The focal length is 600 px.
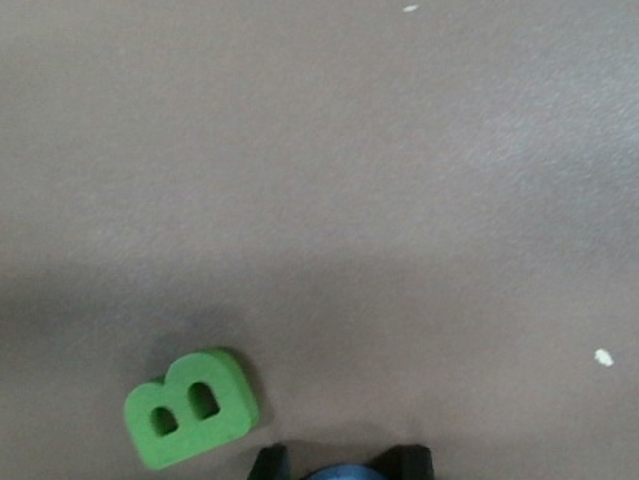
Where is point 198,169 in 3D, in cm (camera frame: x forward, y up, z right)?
(16.2, 1.9, -3.1)

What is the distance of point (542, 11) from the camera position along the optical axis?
14.7 cm

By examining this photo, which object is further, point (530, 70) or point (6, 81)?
point (6, 81)

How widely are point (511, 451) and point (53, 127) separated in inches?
5.85

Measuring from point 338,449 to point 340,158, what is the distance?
7.7 cm

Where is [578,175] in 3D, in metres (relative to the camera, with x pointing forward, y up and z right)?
(0.146, 0.017, 0.066)

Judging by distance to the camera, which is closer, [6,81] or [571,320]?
[571,320]

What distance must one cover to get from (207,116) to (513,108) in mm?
79

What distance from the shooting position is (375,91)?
0.505 ft

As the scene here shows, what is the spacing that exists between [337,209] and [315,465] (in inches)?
2.69

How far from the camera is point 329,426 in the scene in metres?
0.157

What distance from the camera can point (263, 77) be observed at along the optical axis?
0.158m

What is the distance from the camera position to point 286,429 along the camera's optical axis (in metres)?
0.159

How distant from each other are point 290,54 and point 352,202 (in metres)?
0.041

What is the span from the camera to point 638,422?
5.70 inches

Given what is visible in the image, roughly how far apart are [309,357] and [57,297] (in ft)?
0.230

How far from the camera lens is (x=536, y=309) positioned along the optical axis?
0.148 m

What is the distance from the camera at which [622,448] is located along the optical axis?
0.145 meters

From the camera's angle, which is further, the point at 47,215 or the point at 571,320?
the point at 47,215

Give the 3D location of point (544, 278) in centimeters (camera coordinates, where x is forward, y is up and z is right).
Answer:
(14.8, -1.0, 5.8)

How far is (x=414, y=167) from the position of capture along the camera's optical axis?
0.153 m
